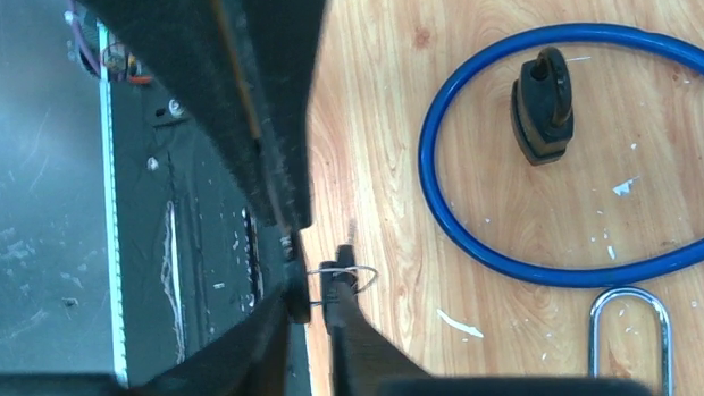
Looking at this photo, which direction (right or left) should the gripper shift to avoid the brass padlock at pixel column 621, row 292?

Left.

Quick one: is the gripper right or left of the small black padlock at pixel column 542, row 107 in the frame?

Left.

Toward the brass padlock at pixel column 621, row 292, does the small black padlock at pixel column 542, row 107 need to move up or down in the image?

Down.

Along the gripper's pointing axis, does a displacement of 4.1 cm bring the fingertips beyond the plane level with the brass padlock at pixel column 621, row 292?

No.

